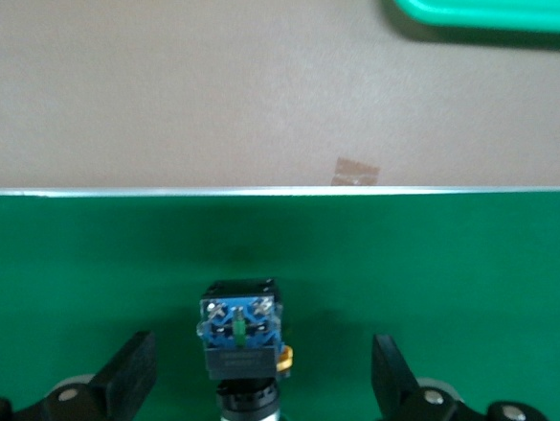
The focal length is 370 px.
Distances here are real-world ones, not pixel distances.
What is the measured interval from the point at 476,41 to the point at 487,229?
13.2 cm

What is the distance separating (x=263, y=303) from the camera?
0.15 m

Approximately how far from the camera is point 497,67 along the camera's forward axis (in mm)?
234

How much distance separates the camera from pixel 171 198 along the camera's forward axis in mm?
182

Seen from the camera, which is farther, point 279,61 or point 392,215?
point 279,61

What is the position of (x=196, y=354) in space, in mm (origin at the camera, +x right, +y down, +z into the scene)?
(-43, 74, 193)

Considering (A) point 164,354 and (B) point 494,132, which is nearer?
(A) point 164,354

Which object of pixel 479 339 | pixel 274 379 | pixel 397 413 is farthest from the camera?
pixel 479 339

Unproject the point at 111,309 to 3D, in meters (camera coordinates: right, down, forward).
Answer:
(-0.086, 0.050, 0.191)

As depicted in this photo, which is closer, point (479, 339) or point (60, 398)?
point (60, 398)

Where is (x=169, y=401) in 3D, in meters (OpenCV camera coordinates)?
(-0.058, 0.101, 0.197)

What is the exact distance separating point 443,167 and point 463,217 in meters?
0.08

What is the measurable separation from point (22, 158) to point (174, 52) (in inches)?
5.03

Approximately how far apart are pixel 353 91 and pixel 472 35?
0.08m

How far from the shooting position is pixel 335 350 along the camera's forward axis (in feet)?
0.62

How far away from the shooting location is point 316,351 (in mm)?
190

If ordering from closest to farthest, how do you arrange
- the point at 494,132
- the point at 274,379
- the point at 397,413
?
the point at 397,413 → the point at 274,379 → the point at 494,132

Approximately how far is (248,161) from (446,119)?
135 mm

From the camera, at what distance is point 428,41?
23.4cm

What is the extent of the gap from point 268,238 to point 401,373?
0.09 metres

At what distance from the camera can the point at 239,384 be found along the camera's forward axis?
0.16 m

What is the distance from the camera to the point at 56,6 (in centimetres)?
24.2

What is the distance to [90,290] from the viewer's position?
0.19m
